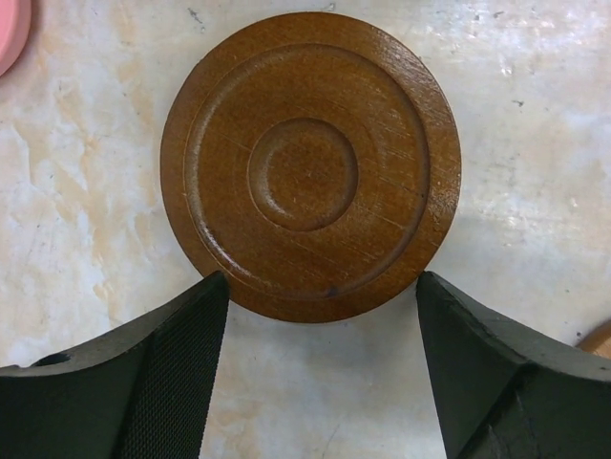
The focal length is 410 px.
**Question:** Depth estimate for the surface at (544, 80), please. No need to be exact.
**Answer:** approximately 13 cm

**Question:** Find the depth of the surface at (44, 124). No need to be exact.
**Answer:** approximately 18 cm

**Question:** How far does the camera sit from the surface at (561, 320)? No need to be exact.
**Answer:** approximately 14 cm

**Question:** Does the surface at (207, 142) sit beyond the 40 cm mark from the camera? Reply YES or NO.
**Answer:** NO

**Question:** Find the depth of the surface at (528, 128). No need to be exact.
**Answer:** approximately 14 cm

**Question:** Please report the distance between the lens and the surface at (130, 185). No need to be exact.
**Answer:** approximately 17 cm

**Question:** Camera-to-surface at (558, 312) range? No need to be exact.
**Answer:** approximately 14 cm

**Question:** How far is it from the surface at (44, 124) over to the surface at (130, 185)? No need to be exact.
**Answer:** approximately 5 cm

